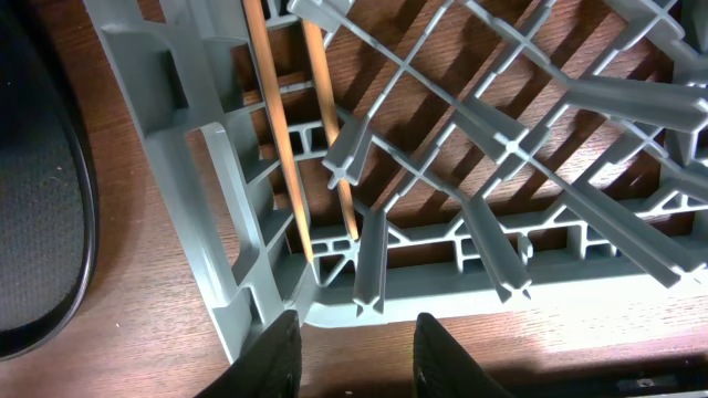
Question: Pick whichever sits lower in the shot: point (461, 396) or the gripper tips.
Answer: point (461, 396)

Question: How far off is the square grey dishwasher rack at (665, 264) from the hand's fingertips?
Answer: 4.3 inches

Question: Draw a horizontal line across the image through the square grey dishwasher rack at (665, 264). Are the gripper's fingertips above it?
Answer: no

